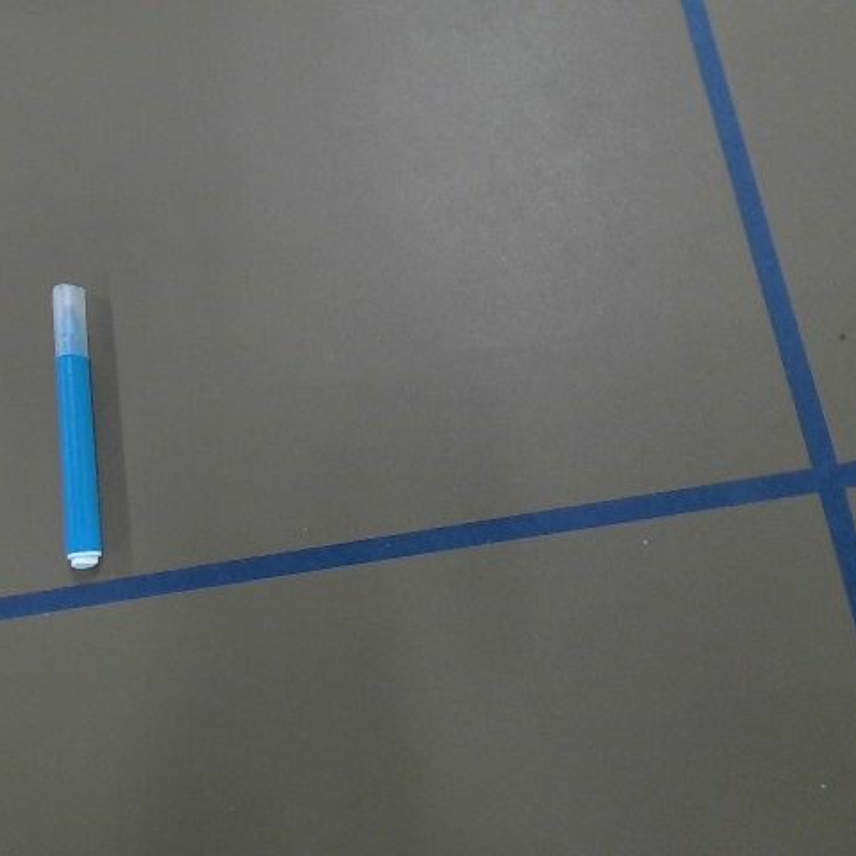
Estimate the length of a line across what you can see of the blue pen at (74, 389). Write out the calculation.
Actual span ≈ 13.4 cm
Endpoints: (69, 284), (85, 567)
Span in the image = √((85 - 69)² + (567 - 284)²) = 283 px
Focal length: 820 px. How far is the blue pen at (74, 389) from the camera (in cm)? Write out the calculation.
Distance = focal length × actual span / span in the image = 820 × 13.4 / 283 = 38.8 cm
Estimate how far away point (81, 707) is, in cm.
35.9
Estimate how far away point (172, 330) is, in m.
0.391
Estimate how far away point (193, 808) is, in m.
0.343
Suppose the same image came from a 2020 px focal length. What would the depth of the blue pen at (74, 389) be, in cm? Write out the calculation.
Distance = focal length × actual span / span in the image = 2020 × 13.4 / 283 = 95.6 cm
